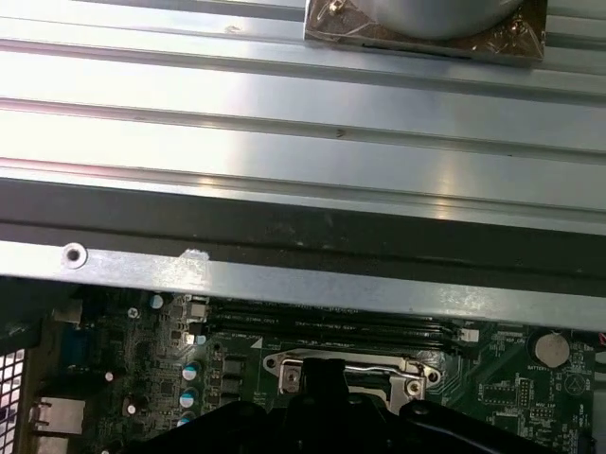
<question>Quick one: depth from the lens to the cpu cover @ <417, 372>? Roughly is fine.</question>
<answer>21 cm.</answer>
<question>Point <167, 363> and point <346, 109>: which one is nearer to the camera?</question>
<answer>Point <167, 363>.</answer>
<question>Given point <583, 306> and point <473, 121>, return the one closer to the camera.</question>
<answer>Point <583, 306>.</answer>
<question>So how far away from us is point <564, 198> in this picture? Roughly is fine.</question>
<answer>25 cm.</answer>
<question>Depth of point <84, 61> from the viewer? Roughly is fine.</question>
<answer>25 cm.</answer>
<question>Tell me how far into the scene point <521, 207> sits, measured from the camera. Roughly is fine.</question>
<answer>25 cm.</answer>
